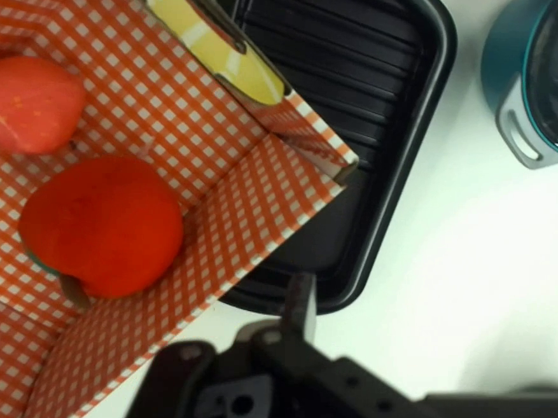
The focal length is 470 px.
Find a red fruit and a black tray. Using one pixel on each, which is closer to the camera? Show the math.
Red fruit: pixel (25, 96), depth ≈ 23.4 cm
Black tray: pixel (361, 53), depth ≈ 31.9 cm
Compare the depths: 23.4 < 31.9
Closer to the camera: red fruit
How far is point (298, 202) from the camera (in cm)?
23.7
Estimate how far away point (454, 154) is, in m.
0.358
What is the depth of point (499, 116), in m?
0.271
